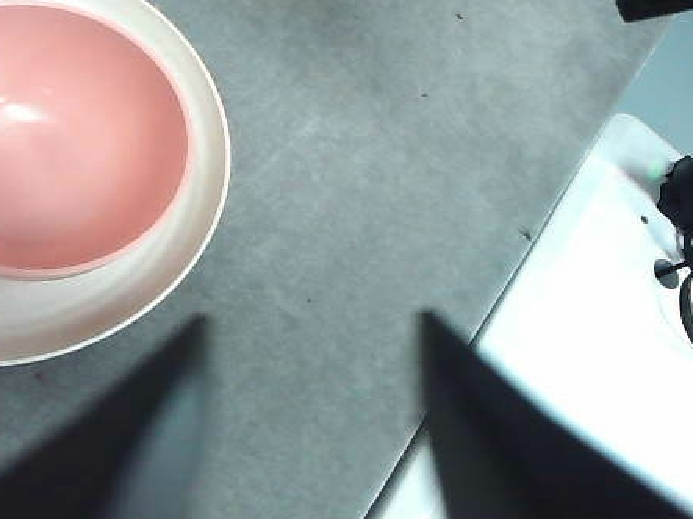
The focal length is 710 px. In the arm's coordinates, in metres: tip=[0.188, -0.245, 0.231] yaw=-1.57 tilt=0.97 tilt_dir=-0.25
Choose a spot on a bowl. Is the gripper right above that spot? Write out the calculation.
Bowl: pixel (28, 149)
Going straight down, the gripper lands at: (147, 495)
Offset right in the image ~ -0.075 m
Offset up in the image ~ 0.140 m
Image right, in the arm's axes = (cos(yaw), sin(yaw)) = (cos(-1.57), sin(-1.57)) = (0.001, -1.000)
Image up, in the arm's axes = (-sin(yaw), cos(yaw)) = (1.000, 0.001)
Move = offset right * image right + offset up * image up = -0.075 * (0.001, -1.000) + 0.140 * (1.000, 0.001) = (0.140, 0.075) m
Target = tip + move = (0.188, -0.245) + (0.140, 0.075) = (0.328, -0.170) m
Length of the move = sqrt(0.140**2 + 0.075**2) = 0.159 m
Lined up (within 0.02 m)? 0.159 >= 0.02, so no
